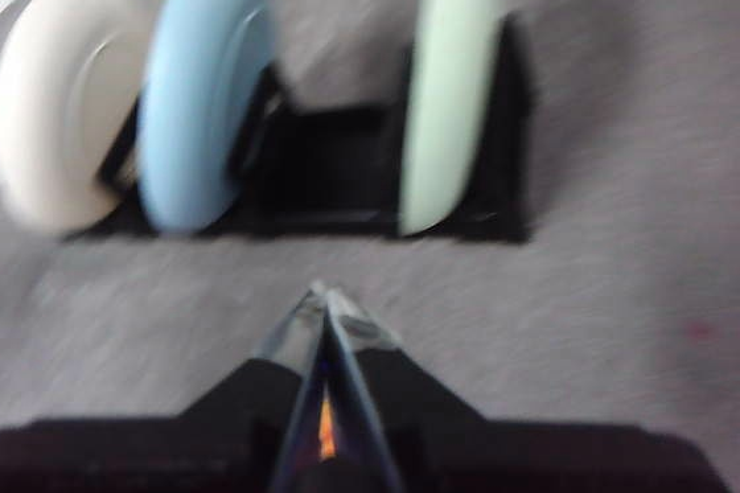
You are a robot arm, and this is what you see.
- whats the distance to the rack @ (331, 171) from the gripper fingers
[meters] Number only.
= 0.316
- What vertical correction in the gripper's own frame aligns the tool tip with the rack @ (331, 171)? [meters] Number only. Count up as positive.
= -0.077
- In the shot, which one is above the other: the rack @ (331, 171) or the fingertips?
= the rack @ (331, 171)
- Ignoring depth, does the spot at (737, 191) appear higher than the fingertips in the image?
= yes
